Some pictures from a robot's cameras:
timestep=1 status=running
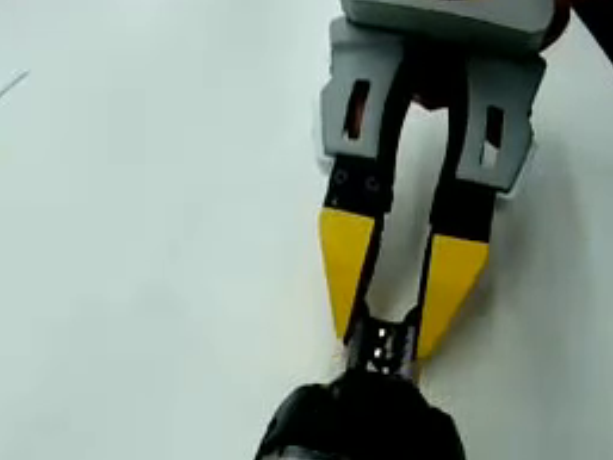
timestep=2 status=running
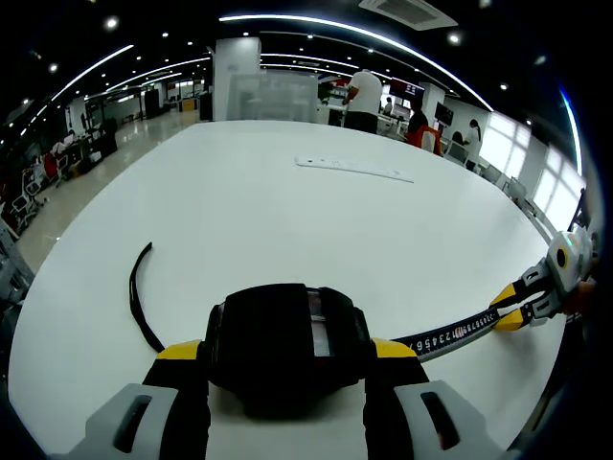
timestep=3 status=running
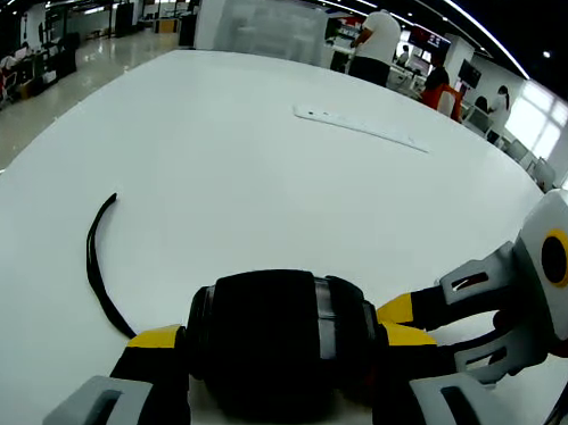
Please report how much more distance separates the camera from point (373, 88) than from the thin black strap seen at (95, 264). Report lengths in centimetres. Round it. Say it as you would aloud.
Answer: sixty-four centimetres
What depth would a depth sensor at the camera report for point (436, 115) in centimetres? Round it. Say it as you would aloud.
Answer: eighty centimetres
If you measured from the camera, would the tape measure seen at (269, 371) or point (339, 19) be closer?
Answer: the tape measure seen at (269, 371)
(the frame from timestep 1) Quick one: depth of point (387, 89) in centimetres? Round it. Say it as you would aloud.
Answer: twenty centimetres
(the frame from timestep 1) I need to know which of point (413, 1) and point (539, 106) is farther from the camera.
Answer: point (539, 106)
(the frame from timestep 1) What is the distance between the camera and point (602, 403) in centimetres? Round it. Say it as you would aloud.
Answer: eighteen centimetres
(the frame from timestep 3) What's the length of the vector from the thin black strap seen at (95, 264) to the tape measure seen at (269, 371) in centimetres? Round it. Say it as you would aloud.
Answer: sixteen centimetres
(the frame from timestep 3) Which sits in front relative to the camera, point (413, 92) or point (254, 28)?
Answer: point (254, 28)
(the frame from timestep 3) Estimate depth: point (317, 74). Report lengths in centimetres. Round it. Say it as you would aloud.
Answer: sixty-nine centimetres
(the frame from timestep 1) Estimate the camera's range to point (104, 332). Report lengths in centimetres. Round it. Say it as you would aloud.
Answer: twenty-one centimetres
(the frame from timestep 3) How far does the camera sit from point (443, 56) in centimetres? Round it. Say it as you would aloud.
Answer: three hundred seventeen centimetres
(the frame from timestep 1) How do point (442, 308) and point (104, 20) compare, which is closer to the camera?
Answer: point (442, 308)
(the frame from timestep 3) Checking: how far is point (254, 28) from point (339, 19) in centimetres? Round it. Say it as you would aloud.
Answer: four hundred seventy-three centimetres
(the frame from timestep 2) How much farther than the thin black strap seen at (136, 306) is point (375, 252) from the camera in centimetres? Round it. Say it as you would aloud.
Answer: nine centimetres
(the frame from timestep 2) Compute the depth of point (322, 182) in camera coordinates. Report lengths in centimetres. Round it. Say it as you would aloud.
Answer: thirty-four centimetres
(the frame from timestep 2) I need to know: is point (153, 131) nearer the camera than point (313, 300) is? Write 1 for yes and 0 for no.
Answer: 0
